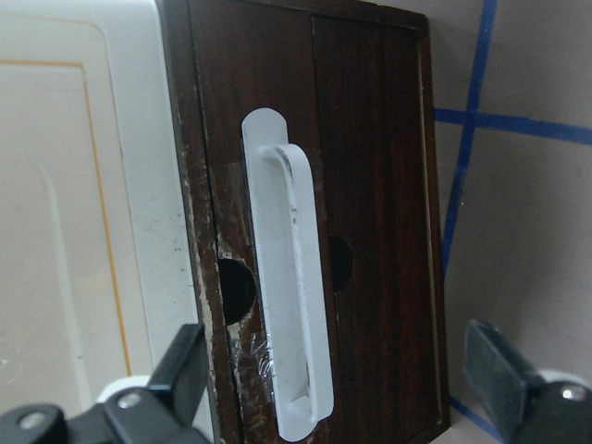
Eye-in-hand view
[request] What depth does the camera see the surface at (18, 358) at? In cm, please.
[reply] Close to 19.2 centimetres.
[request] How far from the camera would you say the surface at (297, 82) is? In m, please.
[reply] The depth is 0.262 metres.
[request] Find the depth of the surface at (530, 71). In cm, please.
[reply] Estimated at 27.3 centimetres.
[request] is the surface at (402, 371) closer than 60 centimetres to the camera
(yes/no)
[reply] yes
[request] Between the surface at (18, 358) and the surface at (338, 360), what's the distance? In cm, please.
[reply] 18.5 centimetres or so.
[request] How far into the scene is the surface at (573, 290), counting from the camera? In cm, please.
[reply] Its depth is about 27.5 centimetres.
